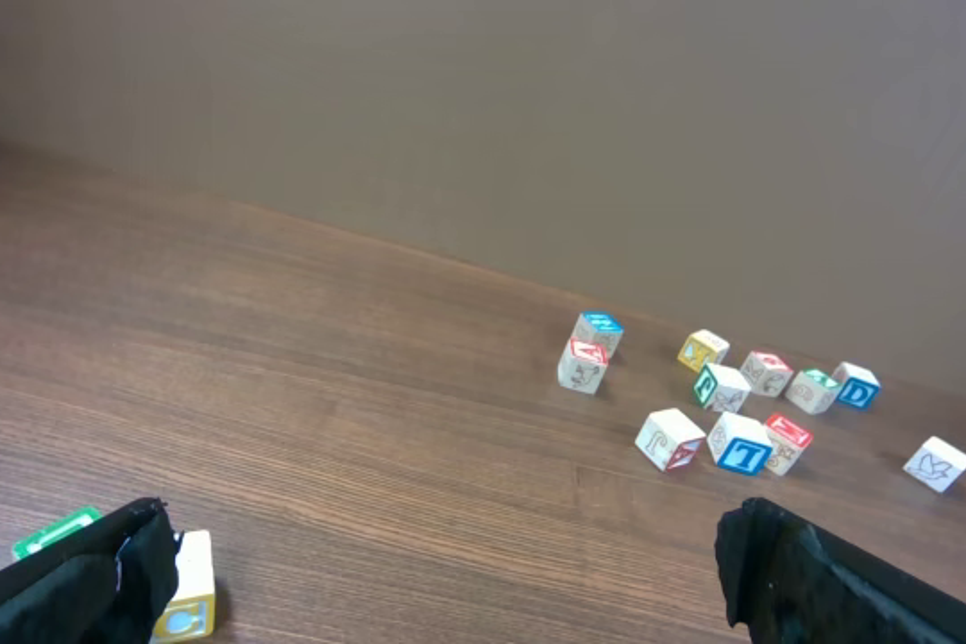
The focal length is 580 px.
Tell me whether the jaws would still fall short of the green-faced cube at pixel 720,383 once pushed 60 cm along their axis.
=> no
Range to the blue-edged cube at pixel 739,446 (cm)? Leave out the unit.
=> 41.4
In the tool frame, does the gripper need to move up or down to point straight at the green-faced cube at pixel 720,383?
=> down
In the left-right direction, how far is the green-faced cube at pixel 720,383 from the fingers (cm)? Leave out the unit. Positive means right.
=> 21.5
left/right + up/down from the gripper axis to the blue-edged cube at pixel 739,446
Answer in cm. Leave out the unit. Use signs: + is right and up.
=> (20.3, -18.9)
